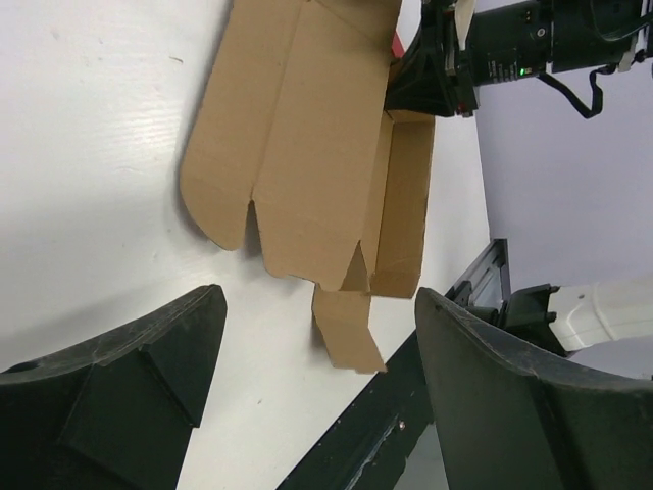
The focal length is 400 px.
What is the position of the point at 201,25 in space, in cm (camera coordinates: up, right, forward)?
(14.2, -8.2, 25.1)

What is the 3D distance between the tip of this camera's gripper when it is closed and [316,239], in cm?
12.9

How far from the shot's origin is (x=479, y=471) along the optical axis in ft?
0.275

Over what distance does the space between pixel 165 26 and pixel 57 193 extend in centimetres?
11.8

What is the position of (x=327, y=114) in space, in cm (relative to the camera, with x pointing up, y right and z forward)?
(9.7, -0.3, 29.0)

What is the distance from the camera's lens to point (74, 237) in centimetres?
19.1

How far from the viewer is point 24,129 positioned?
17.6cm

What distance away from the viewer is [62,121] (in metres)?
0.187

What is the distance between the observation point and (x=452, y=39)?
11.27 inches

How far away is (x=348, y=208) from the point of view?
0.291 metres

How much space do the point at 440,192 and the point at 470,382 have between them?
50.1 cm

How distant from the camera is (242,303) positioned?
0.274 metres

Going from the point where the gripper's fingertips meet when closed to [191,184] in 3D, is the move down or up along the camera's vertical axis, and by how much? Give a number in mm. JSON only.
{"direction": "up", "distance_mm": 54}

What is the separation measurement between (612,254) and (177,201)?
0.733m

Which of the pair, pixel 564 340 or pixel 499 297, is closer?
pixel 564 340

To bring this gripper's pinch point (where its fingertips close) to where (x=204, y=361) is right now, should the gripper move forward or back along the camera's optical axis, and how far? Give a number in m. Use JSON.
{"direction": "back", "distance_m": 0.023}

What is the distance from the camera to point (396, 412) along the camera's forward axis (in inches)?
17.52

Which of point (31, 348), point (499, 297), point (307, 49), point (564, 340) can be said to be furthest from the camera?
point (499, 297)

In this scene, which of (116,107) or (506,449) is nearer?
(506,449)

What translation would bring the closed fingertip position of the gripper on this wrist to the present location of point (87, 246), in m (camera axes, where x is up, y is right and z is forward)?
(0.017, -0.116, 0.046)

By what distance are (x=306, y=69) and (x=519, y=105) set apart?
553 millimetres

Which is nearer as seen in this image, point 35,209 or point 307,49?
point 35,209

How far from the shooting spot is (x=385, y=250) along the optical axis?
401 millimetres

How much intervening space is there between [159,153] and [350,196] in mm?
131

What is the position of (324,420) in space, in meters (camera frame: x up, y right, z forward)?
(-0.149, -0.005, 0.346)

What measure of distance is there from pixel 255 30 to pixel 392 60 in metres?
0.139

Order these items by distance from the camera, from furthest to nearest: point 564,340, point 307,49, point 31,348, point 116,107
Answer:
point 564,340
point 307,49
point 116,107
point 31,348
